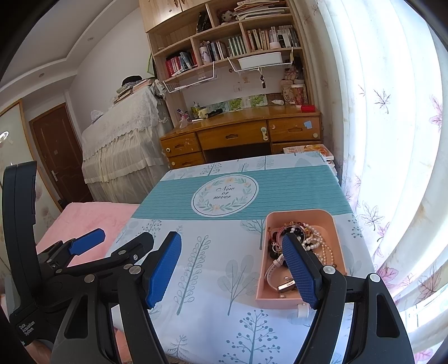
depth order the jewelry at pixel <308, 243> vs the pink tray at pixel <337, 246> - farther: the jewelry
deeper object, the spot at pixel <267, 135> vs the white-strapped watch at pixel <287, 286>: the spot at pixel <267, 135>
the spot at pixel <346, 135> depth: 61.4 centimetres
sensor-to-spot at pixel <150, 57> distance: 101.6 centimetres
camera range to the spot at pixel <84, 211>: 99.0 centimetres
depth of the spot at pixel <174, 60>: 115.1 centimetres
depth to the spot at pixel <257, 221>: 38.1 centimetres
